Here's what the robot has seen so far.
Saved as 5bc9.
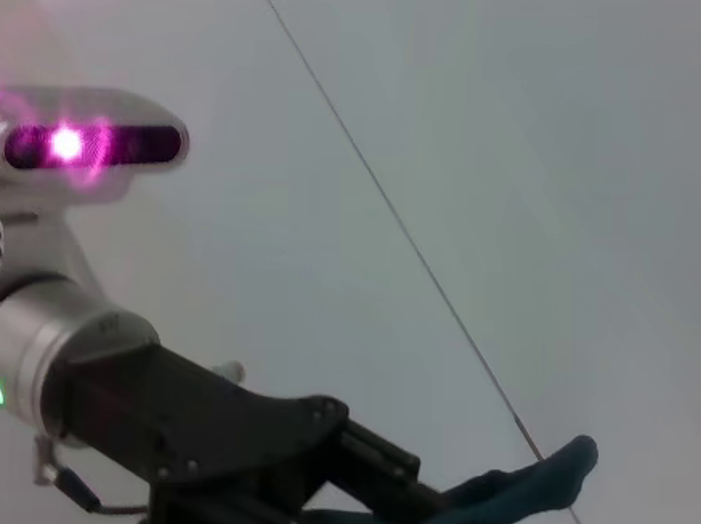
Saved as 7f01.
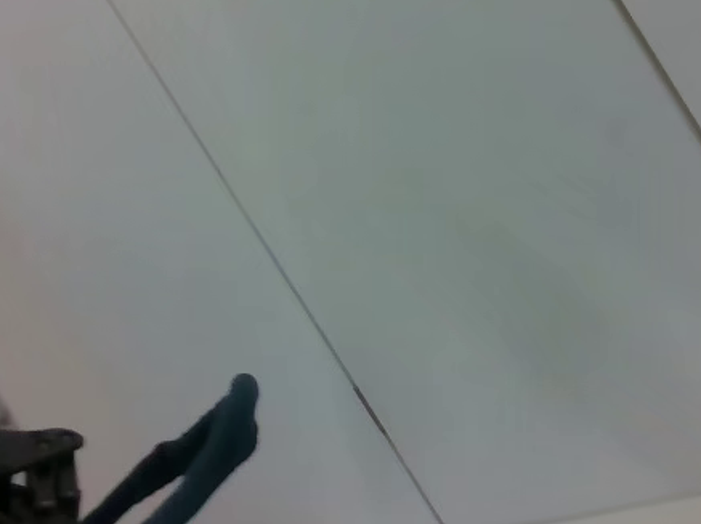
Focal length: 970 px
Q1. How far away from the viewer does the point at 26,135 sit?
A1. Roughly 36.6 inches

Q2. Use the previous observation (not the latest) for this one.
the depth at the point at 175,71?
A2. Roughly 37.3 inches

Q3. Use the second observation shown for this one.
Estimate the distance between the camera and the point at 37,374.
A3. Roughly 45.6 inches

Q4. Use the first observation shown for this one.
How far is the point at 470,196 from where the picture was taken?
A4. Roughly 27.1 inches

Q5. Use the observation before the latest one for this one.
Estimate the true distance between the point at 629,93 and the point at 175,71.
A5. Roughly 20.6 inches

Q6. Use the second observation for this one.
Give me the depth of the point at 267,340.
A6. Roughly 31.9 inches

